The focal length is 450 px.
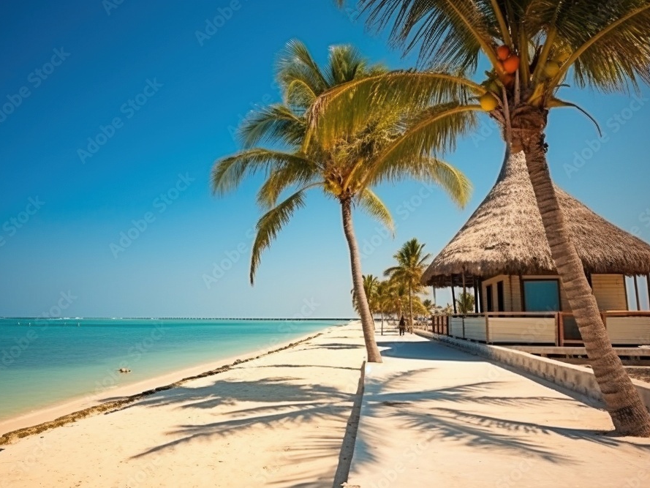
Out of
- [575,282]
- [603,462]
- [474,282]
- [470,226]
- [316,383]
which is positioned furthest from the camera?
[474,282]

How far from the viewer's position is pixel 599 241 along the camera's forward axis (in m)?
13.2

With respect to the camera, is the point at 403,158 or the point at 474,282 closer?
the point at 403,158

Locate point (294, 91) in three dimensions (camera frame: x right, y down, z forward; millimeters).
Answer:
(-740, -3656, 10819)

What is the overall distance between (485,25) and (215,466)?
564cm

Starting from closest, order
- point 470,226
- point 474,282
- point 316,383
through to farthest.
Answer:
1. point 316,383
2. point 470,226
3. point 474,282

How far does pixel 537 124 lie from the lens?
4.71 metres

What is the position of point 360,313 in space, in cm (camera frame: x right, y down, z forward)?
(88, 172, 1123)

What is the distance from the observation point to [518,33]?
489 centimetres

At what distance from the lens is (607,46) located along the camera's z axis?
479 cm

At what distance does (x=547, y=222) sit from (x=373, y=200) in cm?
862

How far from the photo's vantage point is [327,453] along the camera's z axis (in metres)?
4.78

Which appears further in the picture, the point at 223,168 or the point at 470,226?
the point at 470,226

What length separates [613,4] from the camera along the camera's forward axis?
14.2 ft

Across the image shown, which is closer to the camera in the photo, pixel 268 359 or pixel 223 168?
pixel 223 168

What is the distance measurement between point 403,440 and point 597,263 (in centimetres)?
1098

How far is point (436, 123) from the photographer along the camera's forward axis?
21.1ft

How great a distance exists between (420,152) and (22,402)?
11779mm

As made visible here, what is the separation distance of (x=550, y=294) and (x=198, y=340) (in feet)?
127

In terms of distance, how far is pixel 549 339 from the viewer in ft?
38.5

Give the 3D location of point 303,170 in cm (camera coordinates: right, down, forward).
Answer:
(-53, -182, 1115)

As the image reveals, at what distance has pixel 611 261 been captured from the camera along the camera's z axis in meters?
12.6

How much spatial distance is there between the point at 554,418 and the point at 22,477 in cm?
587
